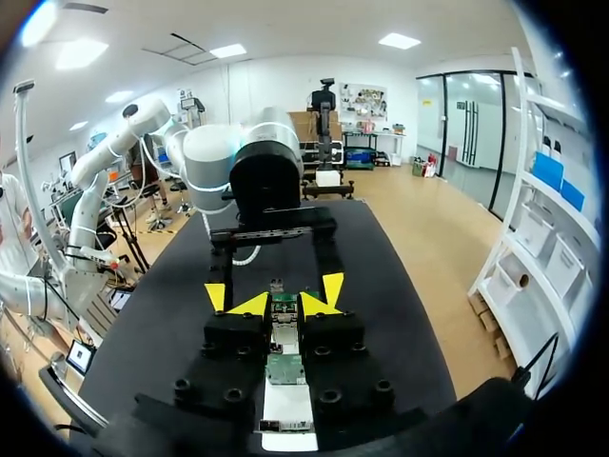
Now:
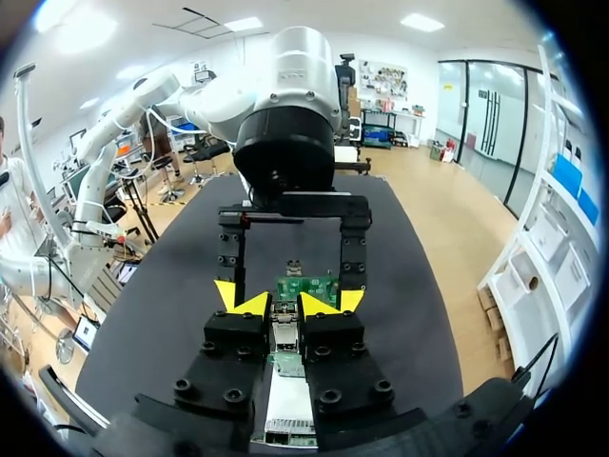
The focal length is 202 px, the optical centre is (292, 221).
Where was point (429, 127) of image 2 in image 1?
[410, 144]
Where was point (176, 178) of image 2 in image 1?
[163, 206]
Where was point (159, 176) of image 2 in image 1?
[147, 204]
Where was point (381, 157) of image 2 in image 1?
[363, 179]
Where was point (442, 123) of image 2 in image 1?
[422, 139]
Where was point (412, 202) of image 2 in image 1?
[396, 220]
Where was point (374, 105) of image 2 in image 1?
[355, 127]
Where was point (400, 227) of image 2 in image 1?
[379, 244]
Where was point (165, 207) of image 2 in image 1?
[153, 235]
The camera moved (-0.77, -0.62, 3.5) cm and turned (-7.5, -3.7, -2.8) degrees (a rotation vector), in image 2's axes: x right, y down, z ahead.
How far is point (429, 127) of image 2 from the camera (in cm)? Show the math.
Same point in image 1: (410, 144)
Lens distortion: too large to triangulate
Depth ≈ 332.6 cm
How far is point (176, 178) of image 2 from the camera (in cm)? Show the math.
Same point in image 1: (163, 206)
Lens distortion: too large to triangulate
Depth ≈ 286.7 cm
